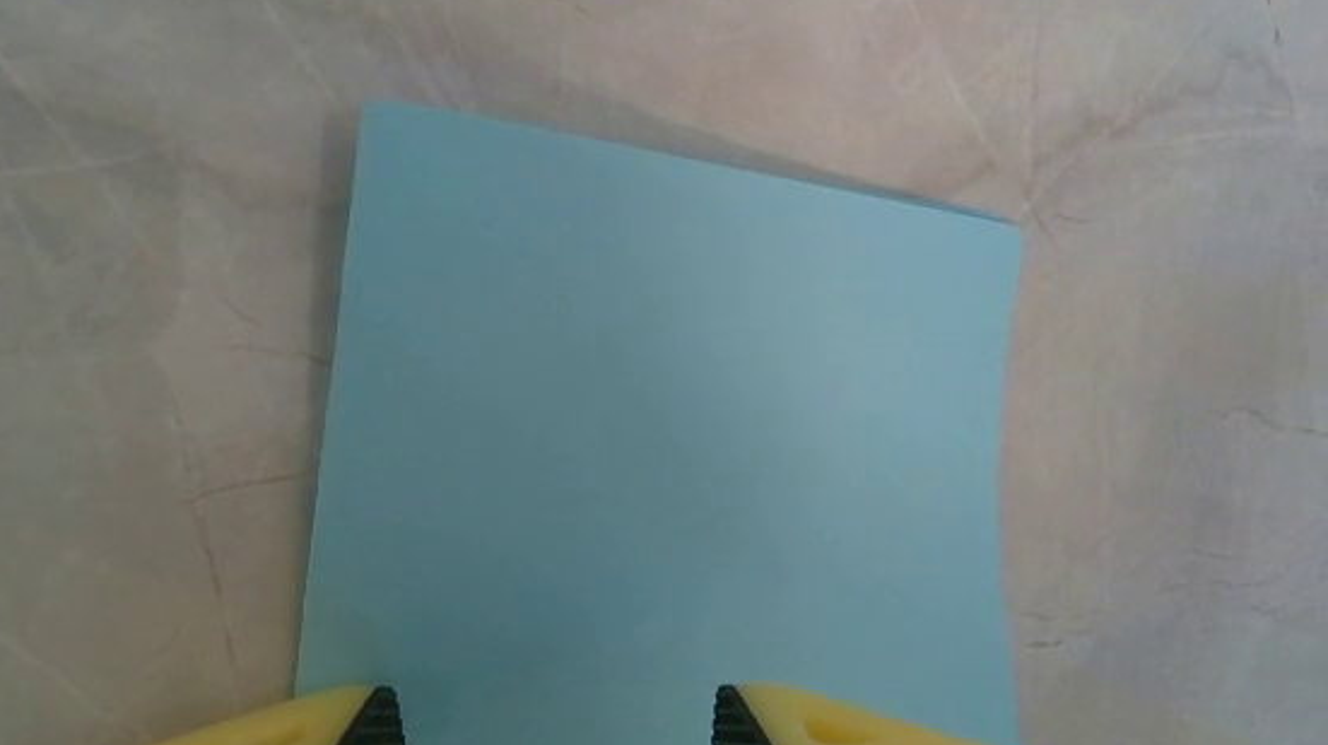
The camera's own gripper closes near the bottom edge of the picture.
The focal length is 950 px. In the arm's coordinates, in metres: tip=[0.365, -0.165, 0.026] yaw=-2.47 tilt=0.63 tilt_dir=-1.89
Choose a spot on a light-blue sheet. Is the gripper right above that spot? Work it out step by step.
Light-blue sheet: at (666, 408)
Going straight down, the gripper lands at: (511, 700)
Gap right in the image ~ 0.020 m
Gap up in the image ~ 0.030 m
Image right, in the arm's axes = (cos(yaw), sin(yaw)) = (cos(-2.47), sin(-2.47)) = (-0.783, -0.622)
Image up, in the arm's axes = (-sin(yaw), cos(yaw)) = (0.622, -0.783)
Move = gap right * image right + gap up * image up = 0.020 * (-0.783, -0.622) + 0.030 * (0.622, -0.783) = (0.003, -0.036) m
Target = tip + move = (0.365, -0.165) + (0.003, -0.036) = (0.368, -0.201) m
Distance to move = sqrt(0.003**2 + (-0.036)**2) = 0.036 m
Lined up (within 0.02 m)? 0.036 >= 0.02, so no
